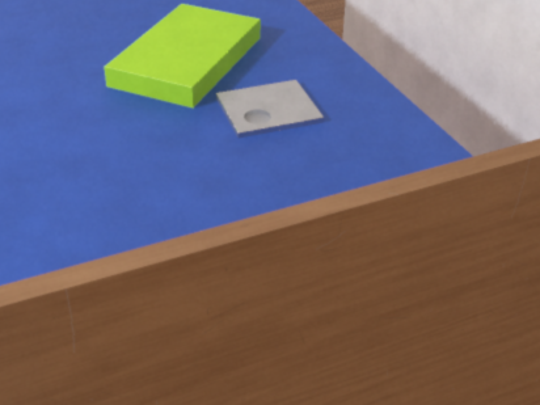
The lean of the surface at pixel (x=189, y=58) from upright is 90 deg.
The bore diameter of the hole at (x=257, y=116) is 35 millimetres.
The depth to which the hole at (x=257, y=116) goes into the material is 6 millimetres.
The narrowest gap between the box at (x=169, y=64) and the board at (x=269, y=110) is 17 millimetres.
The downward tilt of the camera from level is 39 deg.
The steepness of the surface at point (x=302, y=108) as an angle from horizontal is 0 deg.
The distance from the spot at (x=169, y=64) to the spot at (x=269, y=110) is 161 millimetres.
